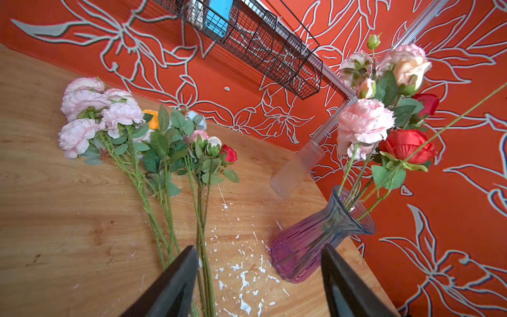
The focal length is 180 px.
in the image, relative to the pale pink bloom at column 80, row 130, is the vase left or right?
right

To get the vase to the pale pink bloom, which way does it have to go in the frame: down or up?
up

